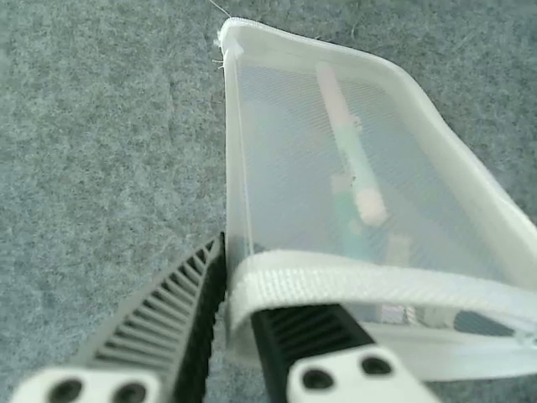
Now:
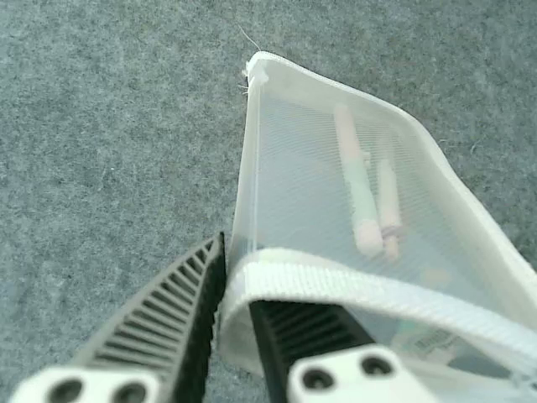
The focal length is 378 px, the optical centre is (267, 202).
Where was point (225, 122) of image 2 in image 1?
[84, 109]
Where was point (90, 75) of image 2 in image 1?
out of view
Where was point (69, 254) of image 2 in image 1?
out of view
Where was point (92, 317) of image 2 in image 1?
[34, 344]
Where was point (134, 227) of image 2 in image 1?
[37, 247]
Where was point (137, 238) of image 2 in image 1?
[44, 256]
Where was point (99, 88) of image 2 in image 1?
out of view
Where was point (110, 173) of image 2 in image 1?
out of view
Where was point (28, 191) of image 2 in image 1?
out of view
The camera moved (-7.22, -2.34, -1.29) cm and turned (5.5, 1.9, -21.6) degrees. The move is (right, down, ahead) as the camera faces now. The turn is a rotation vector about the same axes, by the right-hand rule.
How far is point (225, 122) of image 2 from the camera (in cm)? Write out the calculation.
Same point in image 1: (84, 109)
Lens distortion: small
Corrected for the turn = (84, 109) rotated by (-5.5, -1.9, 21.6) degrees = (114, 83)
Disparity in x = 114 - 225 = -111 px
Pixels from centre = 114 - 267 = -153 px
Depth = (focal length · move right - pixels from centre · move ahead) / disparity = (378 · (-7.22) - (-153) · (-1.29)) / (-111) = (-2729.16 - 197.37) / (-111) = -2926.53 / (-111) = 26.4 cm
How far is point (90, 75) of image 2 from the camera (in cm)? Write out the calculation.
Same point in image 1: out of view, so can't triangulate
Estimated depth ≈ 25.2 cm
